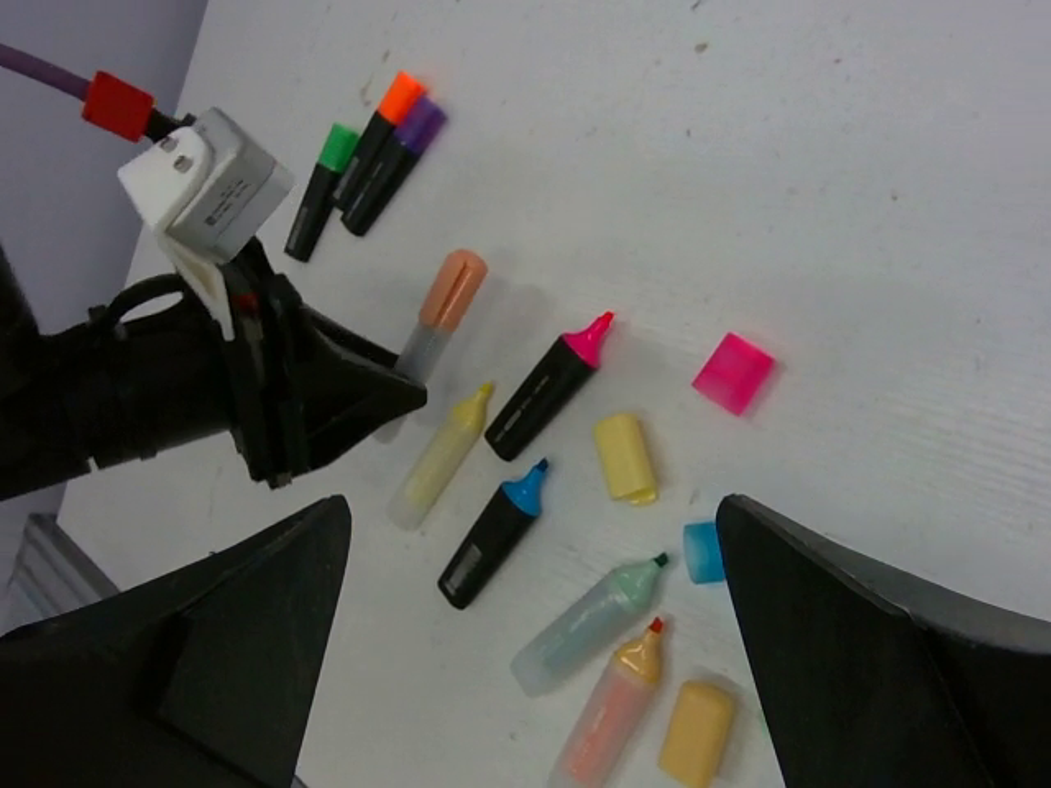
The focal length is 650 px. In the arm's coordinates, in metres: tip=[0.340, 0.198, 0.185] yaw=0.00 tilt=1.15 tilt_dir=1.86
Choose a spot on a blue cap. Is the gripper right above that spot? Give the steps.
Blue cap: at (702, 554)
Spot straight below the gripper: (745, 503)
Offset right in the image: about -0.016 m
Offset up in the image: about -0.022 m
Image right, in the arm's axes = (cos(yaw), sin(yaw)) = (cos(0.00), sin(0.00)) = (1.000, 0.000)
Image up, in the arm's axes = (-sin(yaw), cos(yaw)) = (0.000, 1.000)
Move = offset right * image right + offset up * image up = -0.016 * (1.000, 0.000) + (-0.022) * (0.000, 1.000) = (-0.016, -0.022) m
New position = tip + move = (0.340, 0.198) + (-0.016, -0.022) = (0.324, 0.176) m
Length of the move = sqrt((-0.016)^2 + (-0.022)^2) = 0.027 m
Lined up (within 0.02 m)? 0.027 >= 0.02, so no
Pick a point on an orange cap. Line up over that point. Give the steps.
Orange cap: at (462, 274)
Spot straight below the gripper: (745, 503)
Offset right in the image: about -0.122 m
Offset up in the image: about 0.118 m
Image right, in the arm's axes = (cos(yaw), sin(yaw)) = (cos(0.00), sin(0.00)) = (1.000, 0.000)
Image up, in the arm's axes = (-sin(yaw), cos(yaw)) = (0.000, 1.000)
Move = offset right * image right + offset up * image up = -0.122 * (1.000, 0.000) + 0.118 * (0.000, 1.000) = (-0.122, 0.118) m
New position = tip + move = (0.340, 0.198) + (-0.122, 0.118) = (0.218, 0.316) m
Length of the move = sqrt((-0.122)^2 + 0.118^2) = 0.170 m
Lined up already (within 0.02 m)? 0.170 >= 0.02, so no
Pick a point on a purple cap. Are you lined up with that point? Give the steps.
Purple cap: at (424, 119)
Spot straight below the gripper: (745, 503)
Offset right in the image: about -0.188 m
Offset up in the image: about 0.254 m
Image right, in the arm's axes = (cos(yaw), sin(yaw)) = (cos(0.00), sin(0.00)) = (1.000, 0.000)
Image up, in the arm's axes = (-sin(yaw), cos(yaw)) = (0.000, 1.000)
Move = offset right * image right + offset up * image up = -0.188 * (1.000, 0.000) + 0.254 * (0.000, 1.000) = (-0.188, 0.254) m
New position = tip + move = (0.340, 0.198) + (-0.188, 0.254) = (0.152, 0.452) m
Length of the move = sqrt((-0.188)^2 + 0.254^2) = 0.316 m
Lined up (within 0.02 m)? 0.316 >= 0.02, so no
